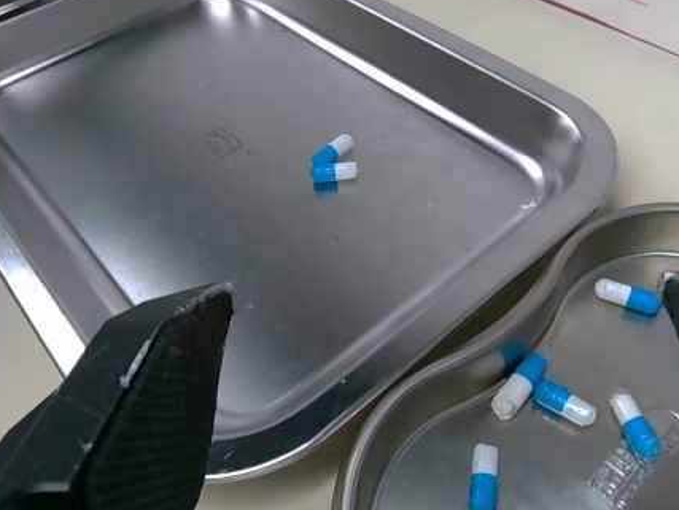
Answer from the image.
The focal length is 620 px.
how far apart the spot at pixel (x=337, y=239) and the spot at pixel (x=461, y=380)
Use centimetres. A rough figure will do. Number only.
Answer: 8
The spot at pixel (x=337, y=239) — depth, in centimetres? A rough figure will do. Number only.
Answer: 24
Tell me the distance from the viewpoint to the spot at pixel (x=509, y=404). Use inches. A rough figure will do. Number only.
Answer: 7
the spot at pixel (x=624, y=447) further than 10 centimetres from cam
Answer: Yep.
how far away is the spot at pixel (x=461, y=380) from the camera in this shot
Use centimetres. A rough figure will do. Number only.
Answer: 18
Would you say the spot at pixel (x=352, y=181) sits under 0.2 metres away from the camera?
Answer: Nope.
